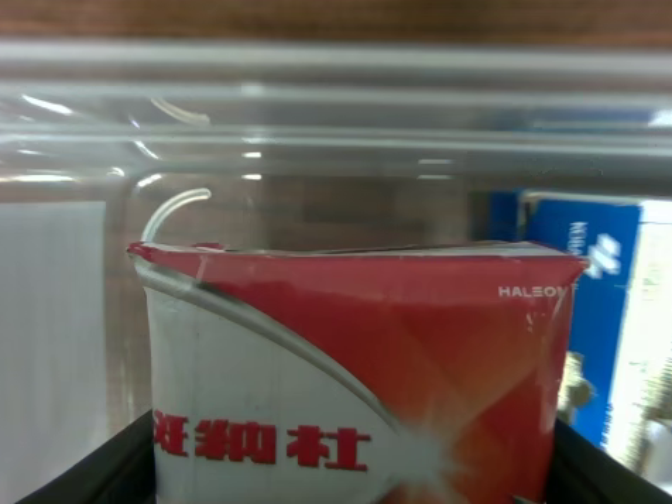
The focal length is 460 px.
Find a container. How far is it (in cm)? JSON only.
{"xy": [277, 146], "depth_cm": 14.3}
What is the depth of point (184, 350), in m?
0.07
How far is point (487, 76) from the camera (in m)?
0.14
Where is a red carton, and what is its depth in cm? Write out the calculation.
Position in the image: (357, 367)
Endpoints: (153, 373), (561, 373)
Size in the image = 561 - 153 = 408 px
Actual size ≈ 6.1 cm
Distance from the camera = focal length × actual size / size in the image = 460 × 6.1 / 408 = 6.9 cm
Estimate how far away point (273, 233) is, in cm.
14.6
